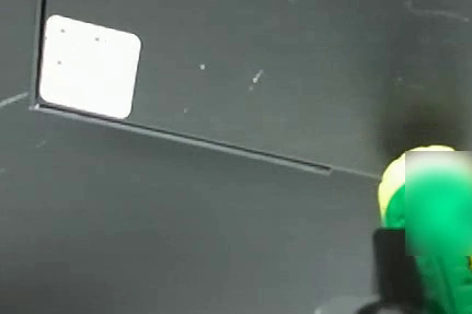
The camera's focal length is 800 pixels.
[request] Can you tell whether the white label is broader than 6 centimetres?
[reply] Nope.
